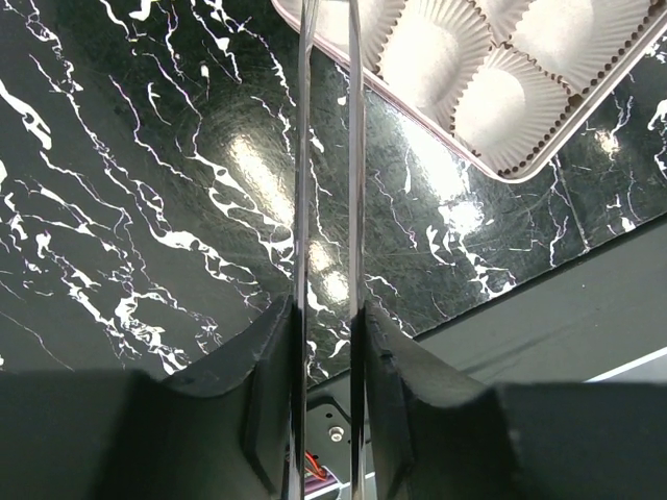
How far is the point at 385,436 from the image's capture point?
0.077 meters

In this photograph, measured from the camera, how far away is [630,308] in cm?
33.9

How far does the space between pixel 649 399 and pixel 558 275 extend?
0.331 m

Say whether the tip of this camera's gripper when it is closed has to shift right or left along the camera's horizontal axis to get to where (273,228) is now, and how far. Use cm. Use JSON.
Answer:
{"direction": "left", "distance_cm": 4.4}

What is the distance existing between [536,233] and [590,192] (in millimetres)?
48

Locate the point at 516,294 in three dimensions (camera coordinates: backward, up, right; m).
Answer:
(-0.333, -0.033, 0.149)

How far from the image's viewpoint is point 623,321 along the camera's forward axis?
0.344 metres

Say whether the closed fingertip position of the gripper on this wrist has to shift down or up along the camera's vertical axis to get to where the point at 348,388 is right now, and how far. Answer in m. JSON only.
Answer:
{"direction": "down", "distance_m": 0.103}

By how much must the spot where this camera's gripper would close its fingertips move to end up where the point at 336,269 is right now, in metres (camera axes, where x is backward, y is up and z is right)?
(-0.171, 0.007, 0.003)

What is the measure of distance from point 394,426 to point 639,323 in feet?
1.234

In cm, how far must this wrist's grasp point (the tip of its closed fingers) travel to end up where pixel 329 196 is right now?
15.9

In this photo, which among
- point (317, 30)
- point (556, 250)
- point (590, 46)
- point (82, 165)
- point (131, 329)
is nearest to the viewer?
point (317, 30)

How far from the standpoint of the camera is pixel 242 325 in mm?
341

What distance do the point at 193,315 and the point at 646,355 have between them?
0.399m

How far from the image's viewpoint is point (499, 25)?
22.6cm

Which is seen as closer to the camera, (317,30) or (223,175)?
(317,30)

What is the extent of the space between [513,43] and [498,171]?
7.2 centimetres

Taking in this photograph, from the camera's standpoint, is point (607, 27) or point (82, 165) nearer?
point (607, 27)

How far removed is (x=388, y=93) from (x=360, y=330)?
15.2 centimetres

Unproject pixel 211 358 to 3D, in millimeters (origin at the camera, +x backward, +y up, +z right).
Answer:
(-87, -22, -26)

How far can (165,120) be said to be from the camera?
0.272 metres

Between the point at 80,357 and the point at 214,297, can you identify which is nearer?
the point at 214,297

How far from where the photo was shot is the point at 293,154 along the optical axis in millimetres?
283

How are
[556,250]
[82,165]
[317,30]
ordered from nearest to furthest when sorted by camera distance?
[317,30] < [82,165] < [556,250]

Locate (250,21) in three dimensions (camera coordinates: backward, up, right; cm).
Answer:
(-24.9, 14.4, -5.2)

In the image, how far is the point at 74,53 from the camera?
254 mm

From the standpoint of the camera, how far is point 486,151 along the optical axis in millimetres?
257
